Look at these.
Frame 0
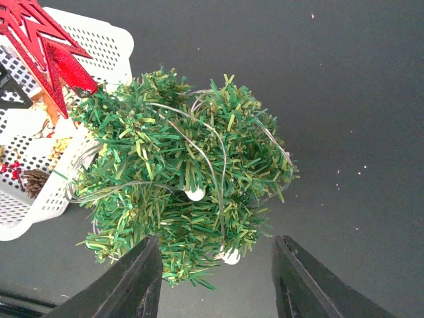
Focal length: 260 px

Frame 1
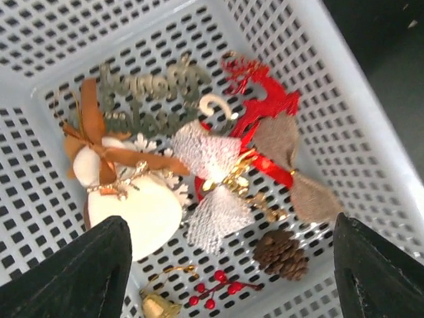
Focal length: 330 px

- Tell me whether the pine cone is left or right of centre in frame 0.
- Left
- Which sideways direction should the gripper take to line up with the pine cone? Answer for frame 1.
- Right
